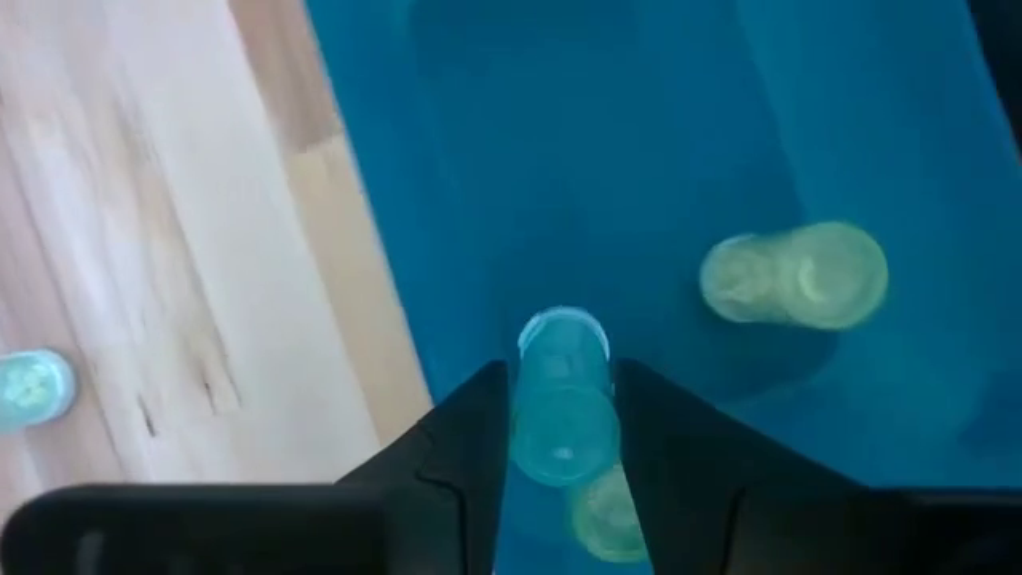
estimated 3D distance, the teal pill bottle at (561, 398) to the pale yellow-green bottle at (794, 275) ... 59 mm.
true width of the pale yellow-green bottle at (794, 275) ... 21 mm.
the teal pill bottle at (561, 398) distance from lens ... 93 mm.
